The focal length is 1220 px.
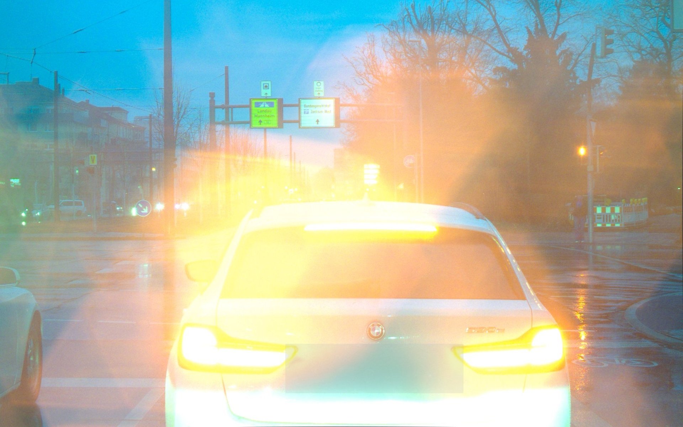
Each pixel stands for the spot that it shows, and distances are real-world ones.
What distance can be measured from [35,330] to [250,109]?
6118 cm

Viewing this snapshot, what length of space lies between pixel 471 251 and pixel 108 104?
4074cm

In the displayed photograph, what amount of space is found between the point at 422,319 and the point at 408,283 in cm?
16

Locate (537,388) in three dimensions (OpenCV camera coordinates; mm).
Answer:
(793, 710, 4876)

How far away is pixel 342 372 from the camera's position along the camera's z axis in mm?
4840

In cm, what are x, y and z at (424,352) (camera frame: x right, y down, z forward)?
(34, 57, 486)

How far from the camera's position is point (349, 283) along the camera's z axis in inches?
192

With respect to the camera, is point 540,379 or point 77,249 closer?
point 540,379

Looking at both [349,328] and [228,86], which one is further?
[228,86]

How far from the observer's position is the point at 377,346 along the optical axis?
191 inches

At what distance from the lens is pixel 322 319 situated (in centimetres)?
488

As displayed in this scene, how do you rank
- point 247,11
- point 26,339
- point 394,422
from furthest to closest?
point 247,11
point 26,339
point 394,422

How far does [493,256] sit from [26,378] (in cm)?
434

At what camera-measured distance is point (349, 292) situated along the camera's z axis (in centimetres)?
489

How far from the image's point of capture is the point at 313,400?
191 inches

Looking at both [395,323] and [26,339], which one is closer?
[395,323]

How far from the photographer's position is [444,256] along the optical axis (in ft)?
16.1

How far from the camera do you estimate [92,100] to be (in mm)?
48674

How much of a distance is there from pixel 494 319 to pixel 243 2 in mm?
64983

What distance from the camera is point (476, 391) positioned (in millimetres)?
4863

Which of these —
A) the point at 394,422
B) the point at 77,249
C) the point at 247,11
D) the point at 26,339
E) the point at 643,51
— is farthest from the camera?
the point at 247,11

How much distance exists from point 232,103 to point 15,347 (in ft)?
203

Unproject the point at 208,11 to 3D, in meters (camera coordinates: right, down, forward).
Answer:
(-7.32, -11.00, 68.34)
